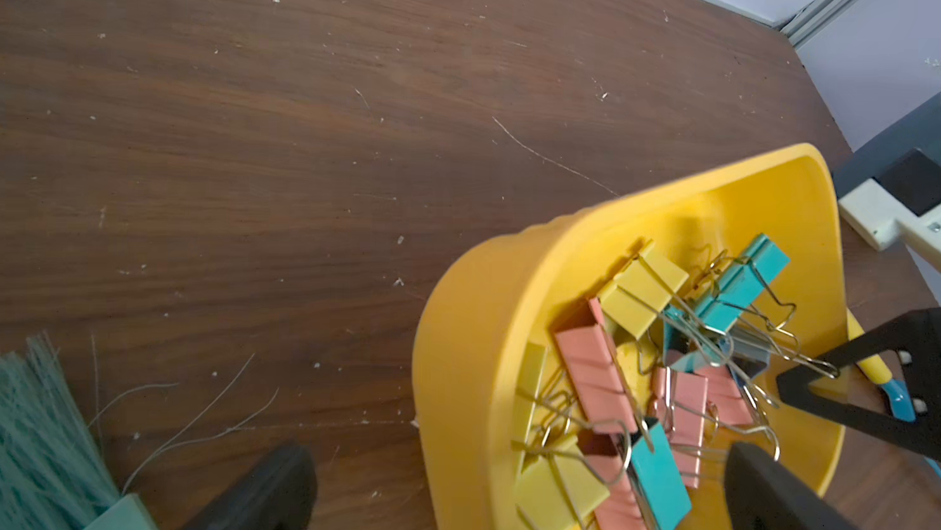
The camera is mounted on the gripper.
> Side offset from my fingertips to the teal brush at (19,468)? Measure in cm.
Left by 16.6 centimeters.
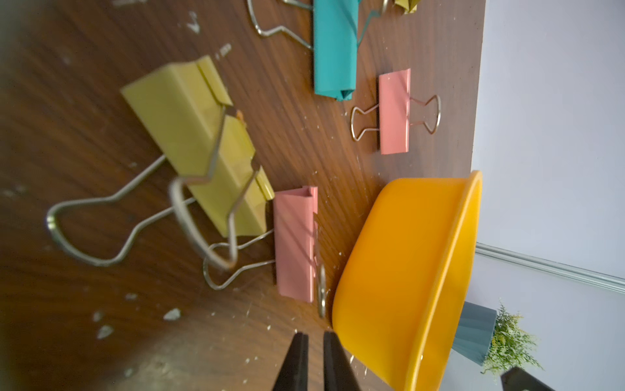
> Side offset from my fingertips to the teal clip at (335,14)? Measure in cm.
Right by 1.0 centimeters.
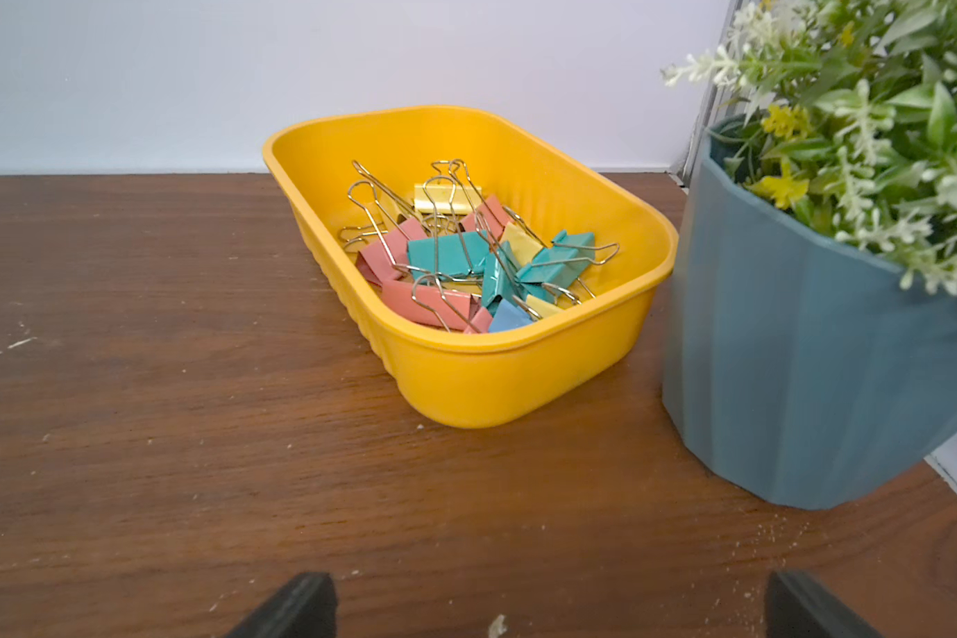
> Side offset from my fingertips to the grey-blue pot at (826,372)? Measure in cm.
Right by 9.8 centimeters.
